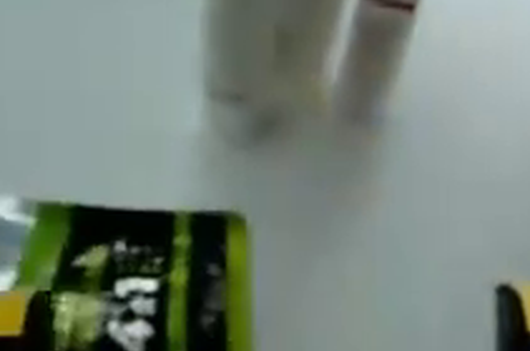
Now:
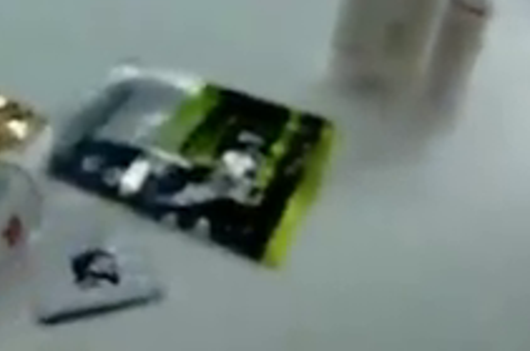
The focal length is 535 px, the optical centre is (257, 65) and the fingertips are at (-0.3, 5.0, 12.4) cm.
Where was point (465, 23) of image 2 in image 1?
[388, 22]
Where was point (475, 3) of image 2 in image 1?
out of view
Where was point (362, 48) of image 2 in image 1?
[250, 91]
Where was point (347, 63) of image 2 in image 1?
[233, 116]
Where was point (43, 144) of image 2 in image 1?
out of view
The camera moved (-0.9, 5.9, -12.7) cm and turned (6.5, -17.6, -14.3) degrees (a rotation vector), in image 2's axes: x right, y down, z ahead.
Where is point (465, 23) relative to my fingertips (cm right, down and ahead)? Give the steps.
Match in image 1: (388, 22)
Lens distortion: significant, but it mostly cancels in the depth
Corrected for the turn = (388, 22) rotated by (-6.5, 17.6, 14.3) degrees = (581, 142)
Shift in y = 142 - 23 = 119 px
Pixels from centre = 142 - 65 = 77 px
Depth = (focal length * move down - pixels from centre * move ahead) / shift = (535 * 5.9 - 77 * (-12.7)) / 119 = (3156.5 - (-977.9)) / 119 = 4134.4 / 119 = 34.7 cm
Right of the camera ≈ 14.4 cm
Down from the camera ≈ -2.9 cm
Offset = (right, down, depth) - fingertips = (14.4, -2.9, 34.7) - (-0.3, 5.0, 12.4) = (14.7, -7.9, 22.3) cm
Between the fingers? no
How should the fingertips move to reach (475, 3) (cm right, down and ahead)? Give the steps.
Match in image 1: out of view, so can't triangulate
Estimated depth ≈ 33.0 cm
Right of the camera ≈ 14.4 cm
Down from the camera ≈ -4.1 cm
Offset = (right, down, depth) - fingertips = (14.4, -4.1, 33.0) - (-0.3, 5.0, 12.4) = (14.7, -9.1, 20.6) cm
Between the fingers? no
